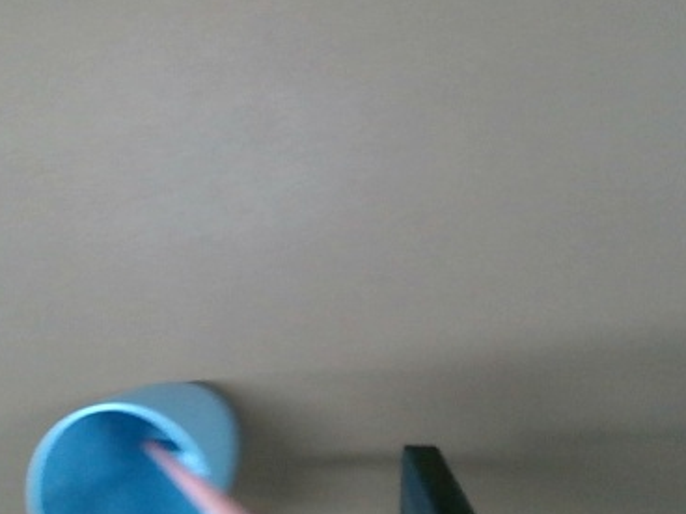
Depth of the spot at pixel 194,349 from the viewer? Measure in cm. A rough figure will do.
39 centimeters

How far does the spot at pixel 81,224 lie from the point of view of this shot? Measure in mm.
394 millimeters

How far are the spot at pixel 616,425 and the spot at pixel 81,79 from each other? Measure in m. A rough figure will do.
0.34 meters

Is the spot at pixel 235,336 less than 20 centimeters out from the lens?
no

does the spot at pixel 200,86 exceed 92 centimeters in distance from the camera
no

